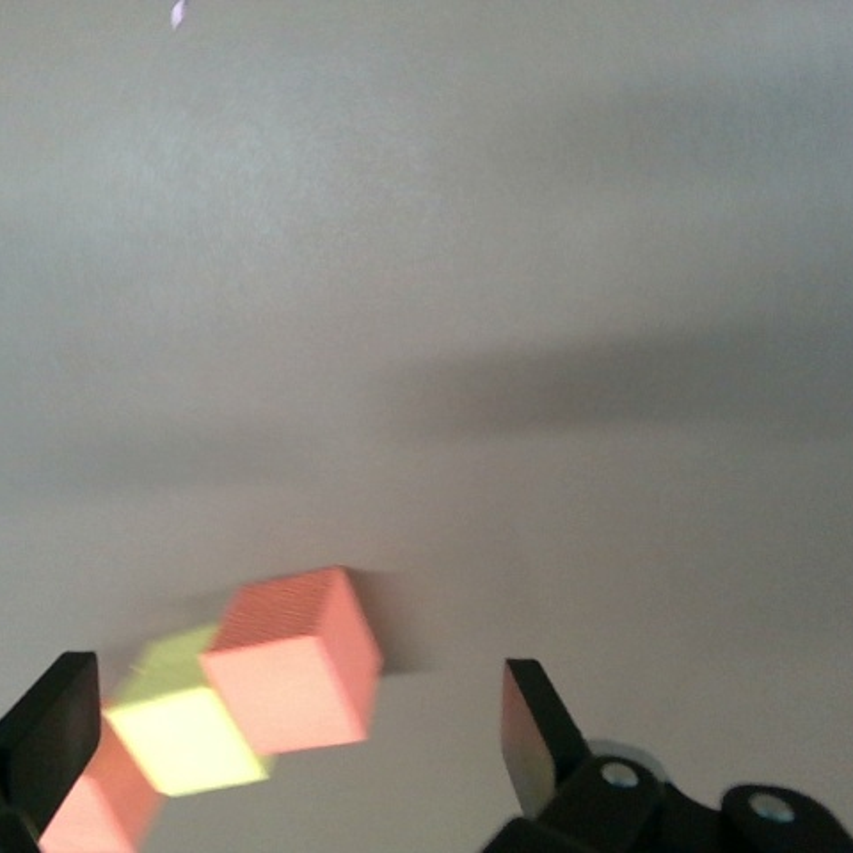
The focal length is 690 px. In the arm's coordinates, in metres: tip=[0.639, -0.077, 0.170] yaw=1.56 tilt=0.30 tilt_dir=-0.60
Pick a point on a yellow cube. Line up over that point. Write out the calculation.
Yellow cube: at (167, 715)
Going straight down, the gripper lands at: (385, 442)
Offset right in the image ~ -0.101 m
Offset up in the image ~ -0.128 m
Image right, in the arm's axes = (cos(yaw), sin(yaw)) = (cos(1.56), sin(1.56)) = (0.011, 1.000)
Image up, in the arm's axes = (-sin(yaw), cos(yaw)) = (-1.000, 0.011)
Move = offset right * image right + offset up * image up = -0.101 * (0.011, 1.000) + (-0.128) * (-1.000, 0.011) = (0.127, -0.102) m
Goal = tip + move = (0.639, -0.077) + (0.127, -0.102) = (0.766, -0.179) m
Distance to move = sqrt(0.127**2 + (-0.102)**2) = 0.163 m
Lined up to begin with (within 0.02 m)? 0.163 >= 0.02, so no
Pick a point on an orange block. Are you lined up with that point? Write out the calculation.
Orange block: at (294, 661)
Going straight down, the gripper lands at: (385, 442)
Offset right in the image ~ -0.035 m
Offset up in the image ~ -0.087 m
Image right, in the arm's axes = (cos(yaw), sin(yaw)) = (cos(1.56), sin(1.56)) = (0.011, 1.000)
Image up, in the arm's axes = (-sin(yaw), cos(yaw)) = (-1.000, 0.011)
Move = offset right * image right + offset up * image up = -0.035 * (0.011, 1.000) + (-0.087) * (-1.000, 0.011) = (0.087, -0.036) m
Goal = tip + move = (0.639, -0.077) + (0.087, -0.036) = (0.726, -0.113) m
Distance to move = sqrt(0.087**2 + (-0.036)**2) = 0.094 m
Lined up (within 0.02 m)? 0.094 >= 0.02, so no
